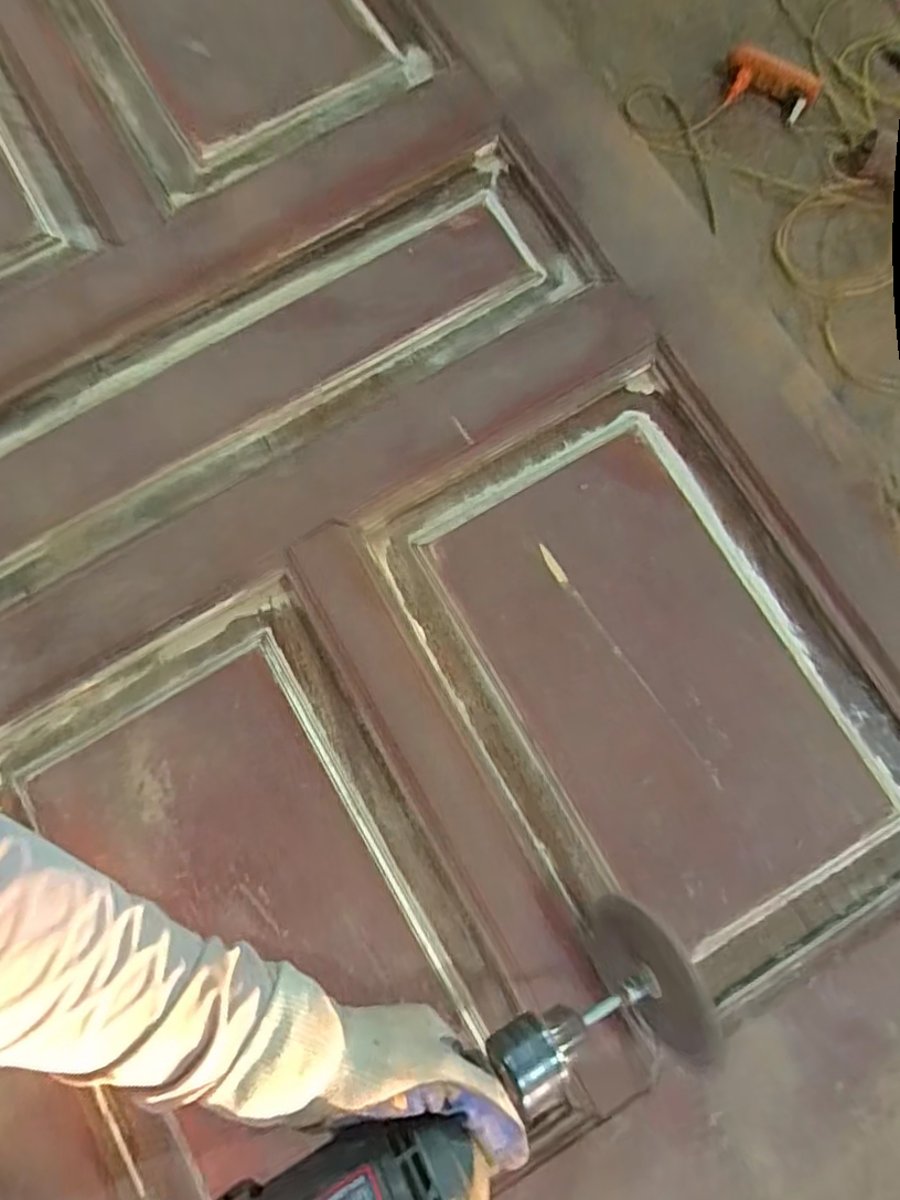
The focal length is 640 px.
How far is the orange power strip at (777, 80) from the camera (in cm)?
138.3
